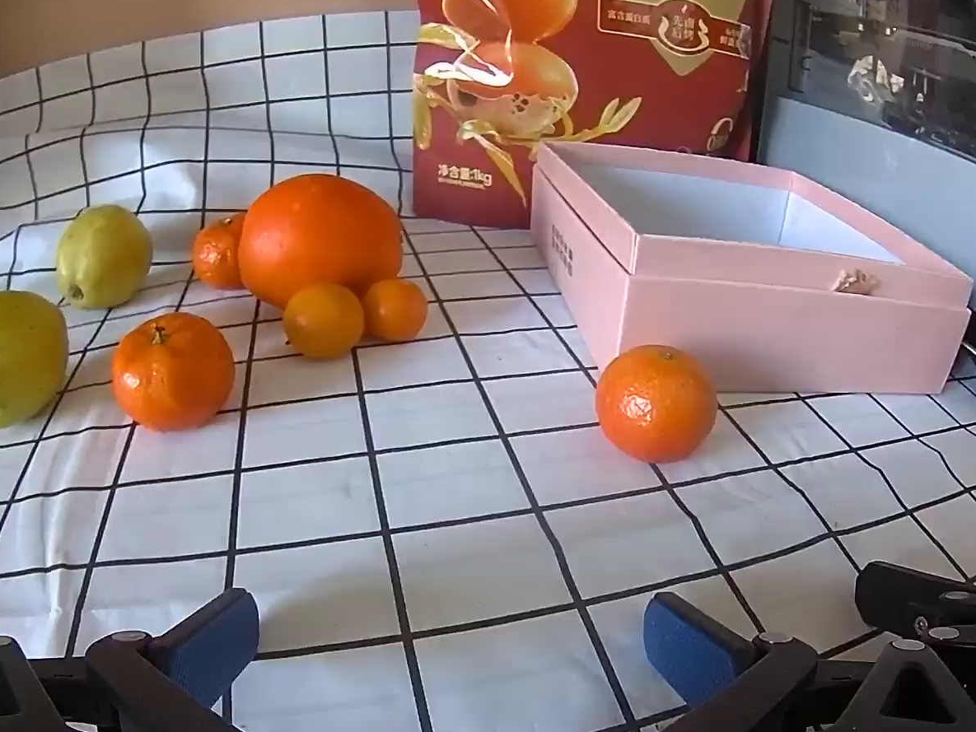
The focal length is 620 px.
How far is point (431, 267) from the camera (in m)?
0.349
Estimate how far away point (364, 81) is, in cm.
40.4
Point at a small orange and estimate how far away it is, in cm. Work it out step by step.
Location: (654, 395)
Edges: (656, 345), (656, 463)
Apparent size = 463 - 345 = 118 px
True size ≈ 3.9 cm
Distance from the camera = focal length * true size / apparent size = 620 * 3.9 / 118 = 20.5 cm
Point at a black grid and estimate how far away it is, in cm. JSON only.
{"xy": [439, 536], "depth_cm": 18.2}
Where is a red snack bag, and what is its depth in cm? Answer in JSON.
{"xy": [622, 27], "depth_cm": 31.2}
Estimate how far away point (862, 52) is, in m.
0.314
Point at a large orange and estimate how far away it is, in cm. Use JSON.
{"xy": [315, 227], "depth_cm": 25.3}
